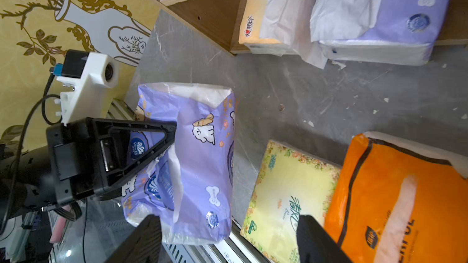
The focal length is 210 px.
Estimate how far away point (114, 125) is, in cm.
21.0
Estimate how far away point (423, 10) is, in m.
0.181
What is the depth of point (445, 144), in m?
0.212
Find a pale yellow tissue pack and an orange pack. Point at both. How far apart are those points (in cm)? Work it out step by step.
Pale yellow tissue pack: at (296, 182), depth ~ 24.0 cm
Orange pack: at (410, 212), depth ~ 16.6 cm
Offset in the image plane ~ 6.5 cm
Depth offset = 24.0 - 16.6 = 7.4 cm
Straight-line distance = sqrt(offset in the image plane**2 + depth offset**2) = sqrt(6.5**2 + 7.4**2) = 9.8 cm
